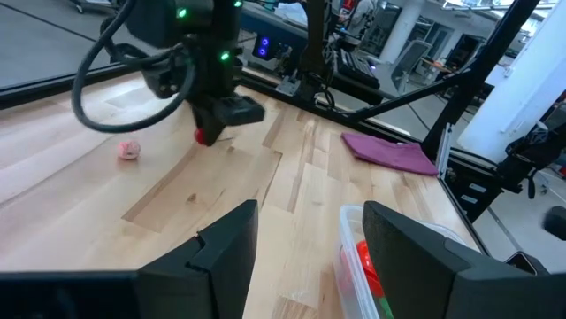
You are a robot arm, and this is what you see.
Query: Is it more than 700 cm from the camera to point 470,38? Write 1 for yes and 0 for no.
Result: 0
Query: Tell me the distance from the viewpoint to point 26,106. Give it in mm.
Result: 385 mm
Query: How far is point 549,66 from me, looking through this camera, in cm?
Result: 292.9 cm
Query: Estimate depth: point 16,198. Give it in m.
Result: 0.272 m
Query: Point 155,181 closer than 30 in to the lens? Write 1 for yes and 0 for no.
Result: 1
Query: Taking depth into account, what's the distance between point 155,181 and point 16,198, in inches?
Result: 5.0 in
